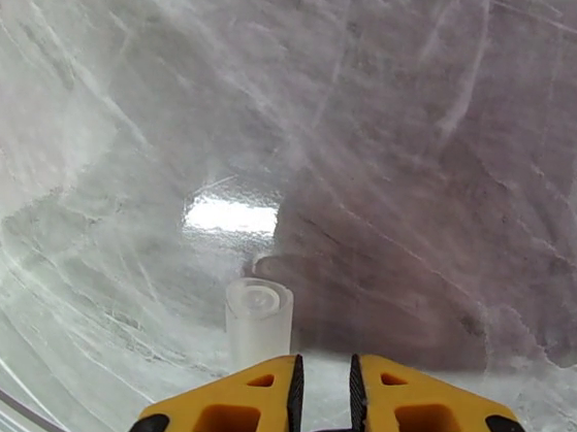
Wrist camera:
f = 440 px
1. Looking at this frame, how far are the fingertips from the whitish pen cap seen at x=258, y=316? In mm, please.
22 mm.
